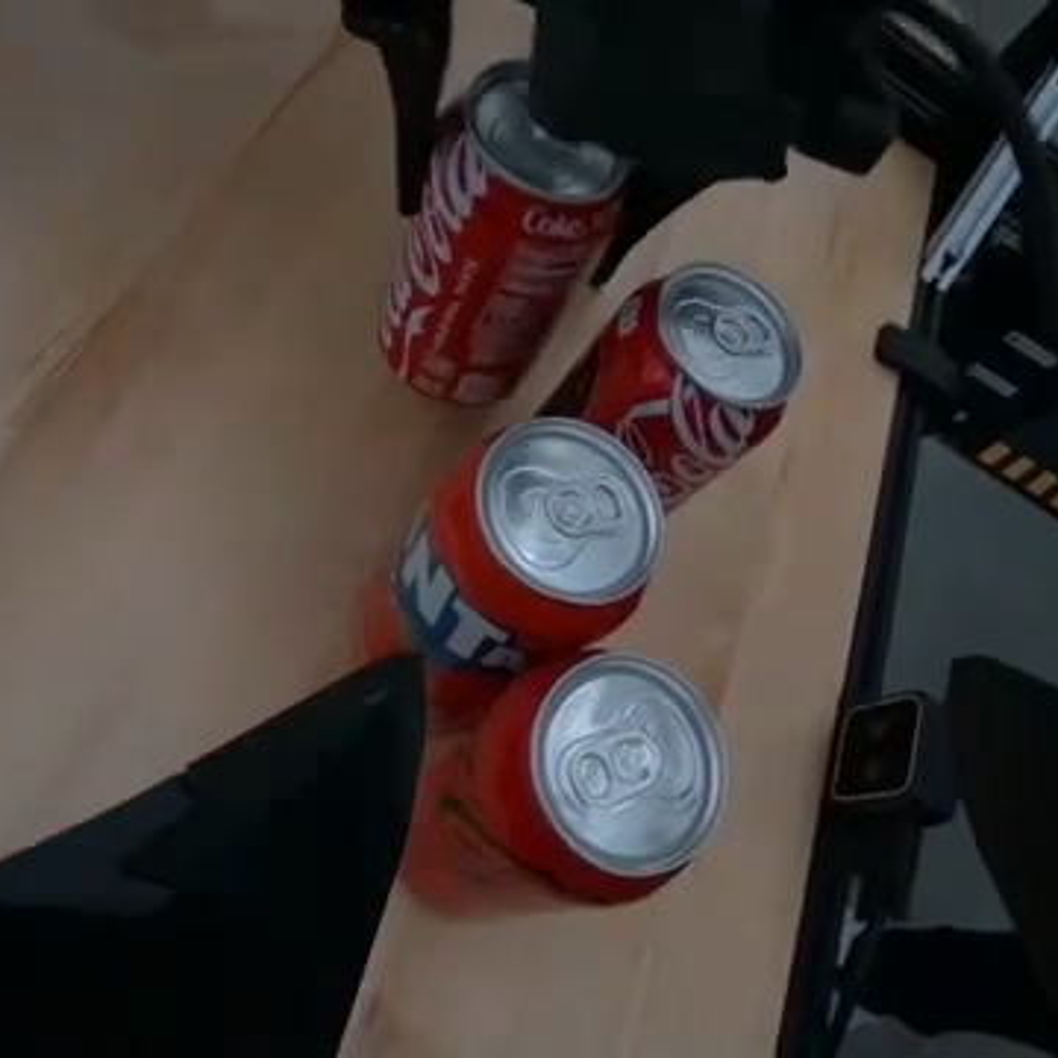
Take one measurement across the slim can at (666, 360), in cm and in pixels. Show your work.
Actual size ≈ 6.1 cm
Edges: (614, 320), (765, 437)
Apparent size = √((765 − 614)² + (437 − 320)²) = 191 px
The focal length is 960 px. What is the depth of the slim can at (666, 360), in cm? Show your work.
Depth = focal length × actual size / apparent size = 960 × 6.1 / 191 = 30.7 cm
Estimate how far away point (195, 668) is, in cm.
31.3
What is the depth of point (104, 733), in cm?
29.5
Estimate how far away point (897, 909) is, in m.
0.359
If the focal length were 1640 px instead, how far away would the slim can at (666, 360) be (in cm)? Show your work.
Depth = focal length × actual size / apparent size = 1640 × 6.1 / 191 = 52.4 cm
